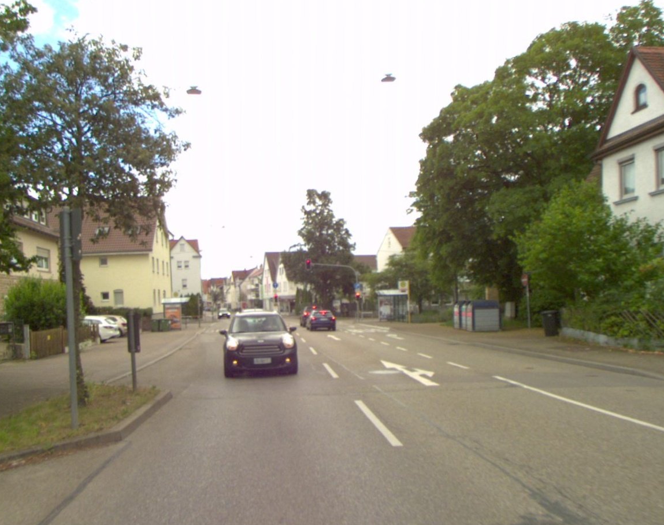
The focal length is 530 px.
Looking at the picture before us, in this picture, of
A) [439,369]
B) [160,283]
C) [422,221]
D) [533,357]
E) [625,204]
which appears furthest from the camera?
[160,283]

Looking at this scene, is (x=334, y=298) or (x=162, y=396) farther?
(x=334, y=298)

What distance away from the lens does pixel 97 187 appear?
8296 mm

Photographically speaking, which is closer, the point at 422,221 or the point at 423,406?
the point at 423,406

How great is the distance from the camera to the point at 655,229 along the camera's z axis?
19.2 meters

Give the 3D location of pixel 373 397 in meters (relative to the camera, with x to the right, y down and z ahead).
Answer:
(0.69, 2.58, 10.00)

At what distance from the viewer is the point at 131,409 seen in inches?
305

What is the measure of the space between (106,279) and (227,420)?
40.9 metres

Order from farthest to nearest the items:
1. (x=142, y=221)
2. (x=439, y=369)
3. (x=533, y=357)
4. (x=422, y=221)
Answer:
(x=422, y=221) > (x=533, y=357) > (x=439, y=369) > (x=142, y=221)

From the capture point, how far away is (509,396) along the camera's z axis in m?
10.1

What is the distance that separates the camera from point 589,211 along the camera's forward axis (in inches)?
724

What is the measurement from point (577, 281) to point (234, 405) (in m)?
14.1

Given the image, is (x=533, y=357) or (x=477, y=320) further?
(x=477, y=320)

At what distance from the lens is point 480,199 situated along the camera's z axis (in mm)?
34140

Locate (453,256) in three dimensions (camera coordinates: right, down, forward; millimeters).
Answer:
(6812, -235, 32309)

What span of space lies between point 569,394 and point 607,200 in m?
10.5

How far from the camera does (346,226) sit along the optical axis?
73.1 meters

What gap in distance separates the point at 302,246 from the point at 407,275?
2831 cm

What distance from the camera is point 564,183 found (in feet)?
83.1

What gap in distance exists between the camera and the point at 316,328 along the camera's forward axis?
35.6 m

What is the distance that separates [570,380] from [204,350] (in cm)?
1448

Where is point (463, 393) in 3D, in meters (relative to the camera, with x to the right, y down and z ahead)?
(2.45, 2.56, 10.42)

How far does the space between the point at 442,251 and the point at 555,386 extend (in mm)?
24010
